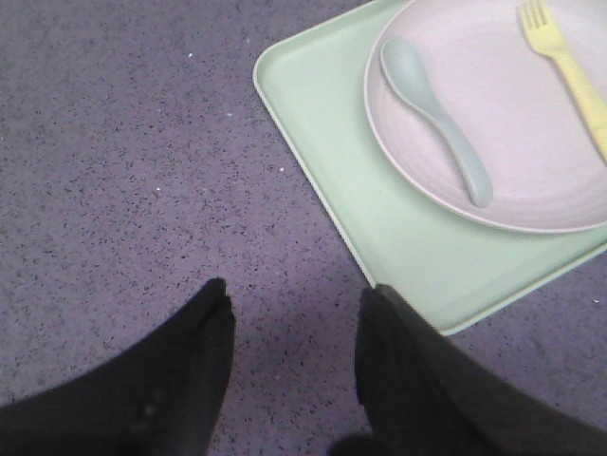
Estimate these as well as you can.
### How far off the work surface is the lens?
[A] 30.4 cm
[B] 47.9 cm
A

